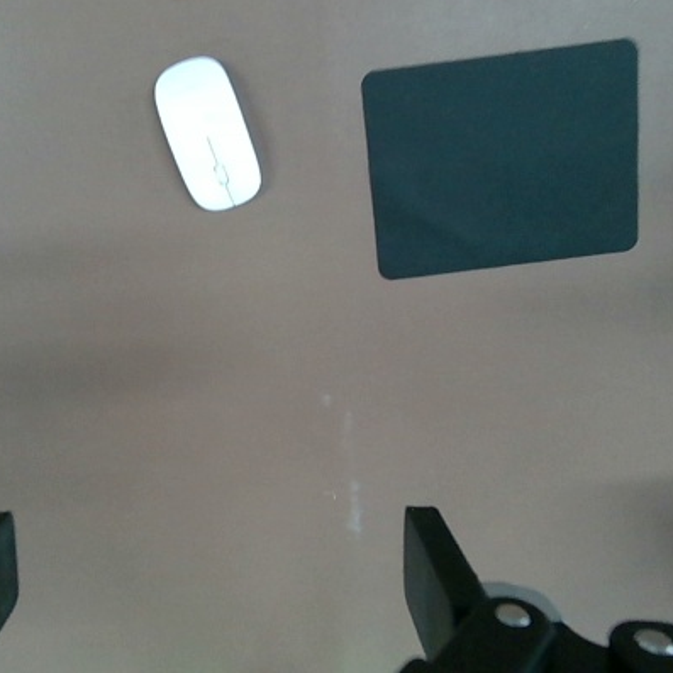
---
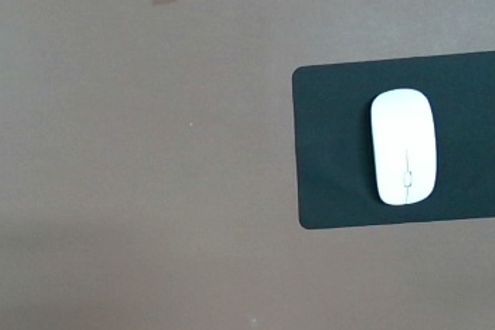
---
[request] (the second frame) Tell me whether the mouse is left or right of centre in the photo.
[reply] Right
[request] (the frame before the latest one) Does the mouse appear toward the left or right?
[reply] Left
